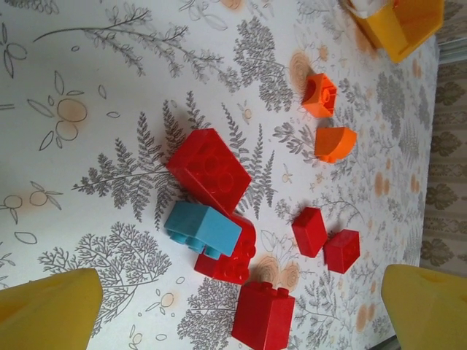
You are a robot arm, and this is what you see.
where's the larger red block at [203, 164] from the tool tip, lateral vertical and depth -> Travel 21mm left, 6mm up and 82mm forward.
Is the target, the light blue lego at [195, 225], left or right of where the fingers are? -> Left, judging by the image.
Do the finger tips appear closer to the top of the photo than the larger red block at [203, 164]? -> No.
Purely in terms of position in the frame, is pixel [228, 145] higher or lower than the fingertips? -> In the frame, pixel [228, 145] appears higher than the fingertips.
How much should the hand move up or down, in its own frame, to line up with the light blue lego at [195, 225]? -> It's 21mm down in the gripper's frame.
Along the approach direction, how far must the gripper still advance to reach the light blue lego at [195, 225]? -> 59mm.
